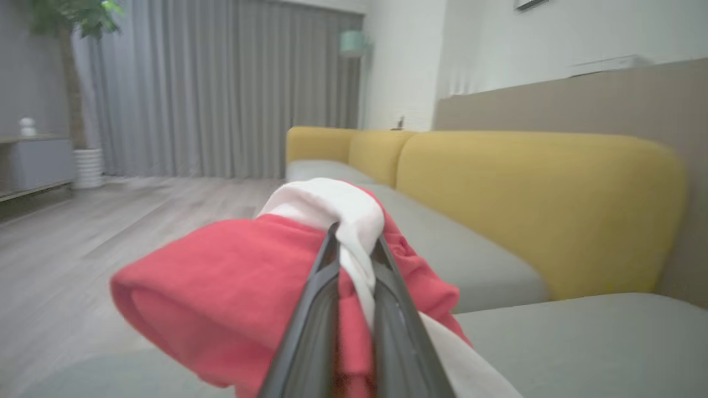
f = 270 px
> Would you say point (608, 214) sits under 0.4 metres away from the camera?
no
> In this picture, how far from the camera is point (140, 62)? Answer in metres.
2.825
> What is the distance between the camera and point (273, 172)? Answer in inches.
138.9
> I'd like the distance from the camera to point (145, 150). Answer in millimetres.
3063
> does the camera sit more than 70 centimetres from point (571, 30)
yes
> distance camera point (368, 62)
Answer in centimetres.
318.8
